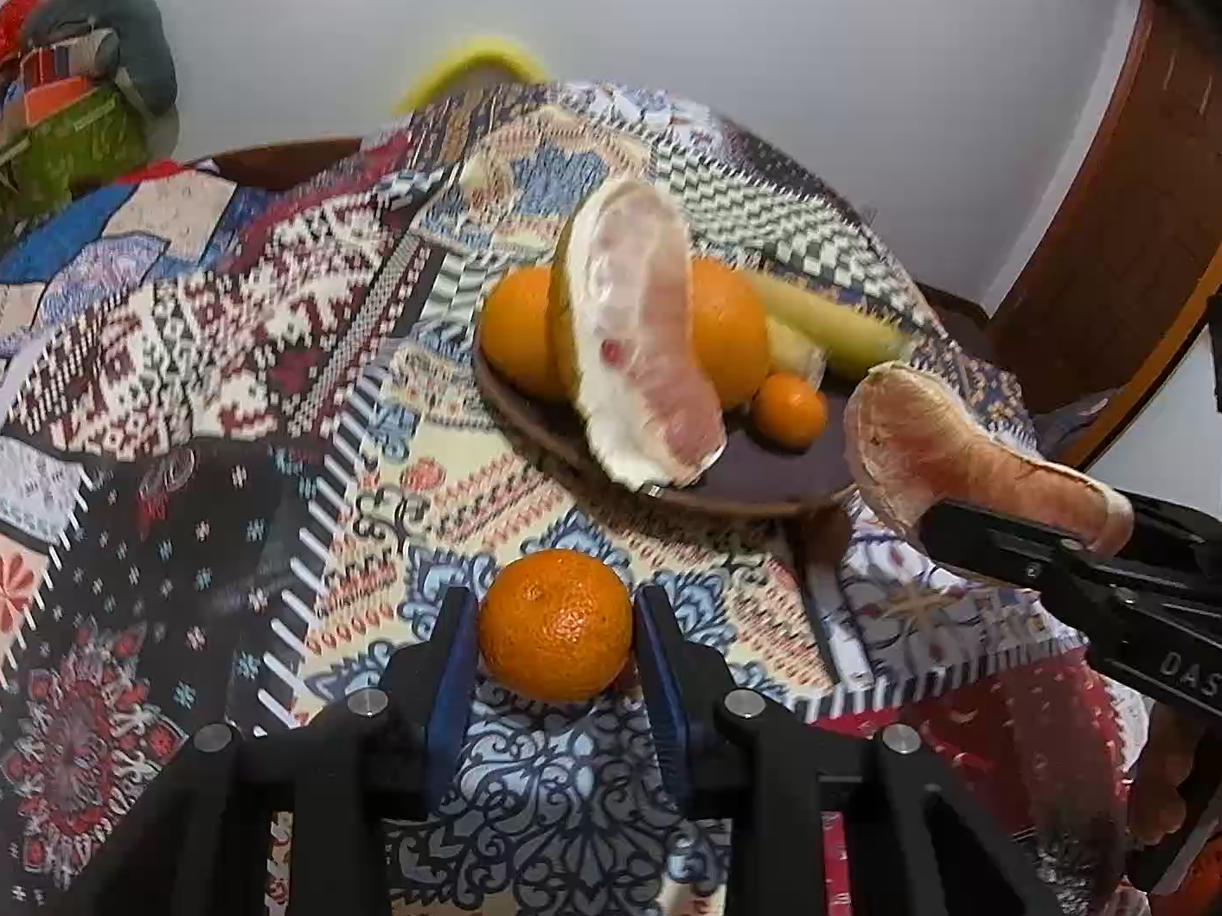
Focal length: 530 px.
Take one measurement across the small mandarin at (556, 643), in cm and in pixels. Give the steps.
Actual size ≈ 3.6 cm
Opposite edges: (556, 549), (556, 704)
Apparent size = 704 - 549 = 155 px
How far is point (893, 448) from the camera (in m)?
0.13
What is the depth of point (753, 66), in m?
1.05
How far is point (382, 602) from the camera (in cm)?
14.8
